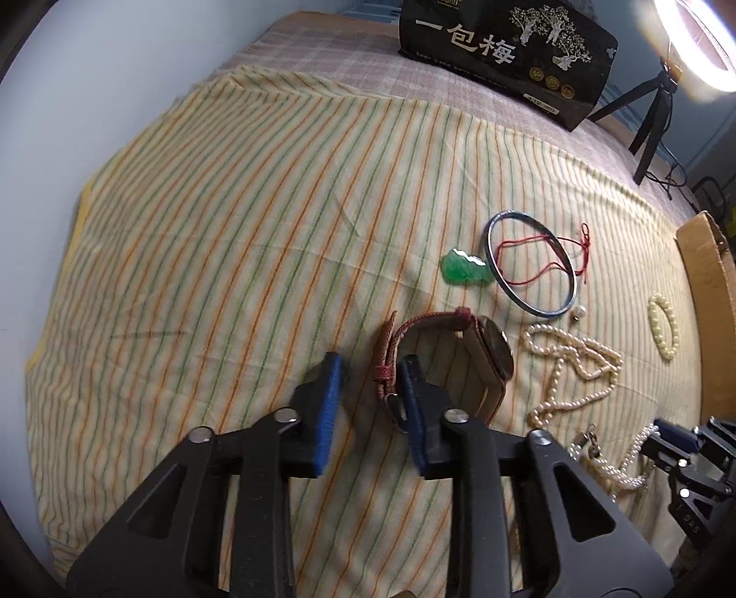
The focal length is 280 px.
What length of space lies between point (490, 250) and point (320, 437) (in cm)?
12.4

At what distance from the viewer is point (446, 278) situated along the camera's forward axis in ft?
0.452

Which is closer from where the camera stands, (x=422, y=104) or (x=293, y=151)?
(x=293, y=151)

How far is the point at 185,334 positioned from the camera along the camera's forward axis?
115mm

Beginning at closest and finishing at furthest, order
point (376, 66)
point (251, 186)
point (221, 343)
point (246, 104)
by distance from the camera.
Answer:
point (221, 343)
point (251, 186)
point (246, 104)
point (376, 66)

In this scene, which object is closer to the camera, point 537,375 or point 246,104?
point 537,375

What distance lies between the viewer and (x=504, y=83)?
0.732 ft

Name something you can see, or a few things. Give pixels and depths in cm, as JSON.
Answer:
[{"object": "watch", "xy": [460, 359], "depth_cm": 12.3}, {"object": "striped cloth", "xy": [276, 207], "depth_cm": 14.1}]

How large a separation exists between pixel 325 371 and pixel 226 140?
0.547ft

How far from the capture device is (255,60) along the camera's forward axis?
22.0cm

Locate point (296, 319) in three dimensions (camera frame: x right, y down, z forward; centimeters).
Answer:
(-3.2, 1.3, 12.3)

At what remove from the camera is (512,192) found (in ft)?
0.550

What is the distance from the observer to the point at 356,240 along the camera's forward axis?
13.9 cm

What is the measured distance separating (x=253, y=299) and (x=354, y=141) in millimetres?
117

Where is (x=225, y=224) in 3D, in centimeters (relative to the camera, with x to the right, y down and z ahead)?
(-7.6, -3.5, 13.5)

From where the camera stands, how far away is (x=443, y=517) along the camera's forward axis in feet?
0.316

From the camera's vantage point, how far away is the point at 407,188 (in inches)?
6.10

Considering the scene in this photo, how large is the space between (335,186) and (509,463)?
0.149 meters
